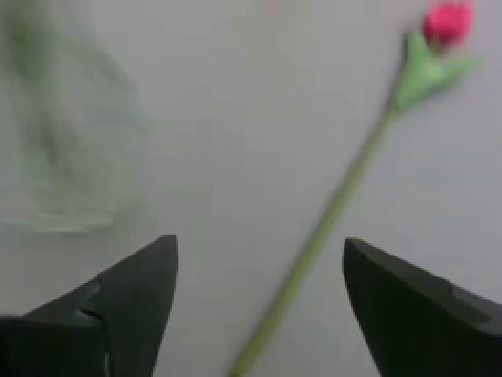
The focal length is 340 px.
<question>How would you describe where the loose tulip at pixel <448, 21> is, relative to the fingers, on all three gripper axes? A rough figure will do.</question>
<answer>To get to the loose tulip at pixel <448, 21>: 17 centimetres to the right, 9 centimetres up and 22 centimetres forward.</answer>
